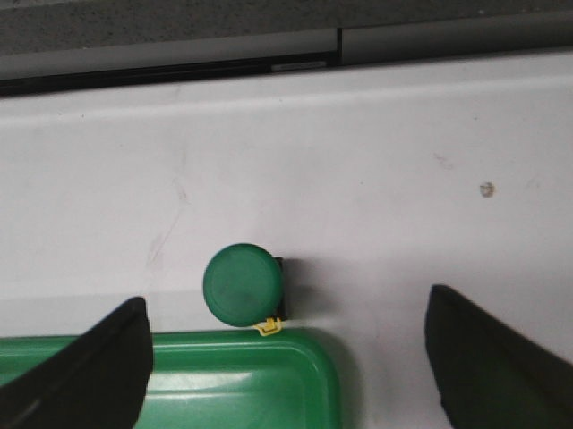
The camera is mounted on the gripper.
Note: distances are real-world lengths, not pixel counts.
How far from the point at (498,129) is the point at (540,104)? About 33 millimeters.
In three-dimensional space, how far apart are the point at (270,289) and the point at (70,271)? About 165 millimeters.
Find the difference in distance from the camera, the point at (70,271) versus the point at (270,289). About 92 millimeters.
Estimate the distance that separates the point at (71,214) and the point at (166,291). About 90 millimeters.
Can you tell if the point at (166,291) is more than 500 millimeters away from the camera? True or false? False.
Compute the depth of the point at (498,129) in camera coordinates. About 292 millimeters.
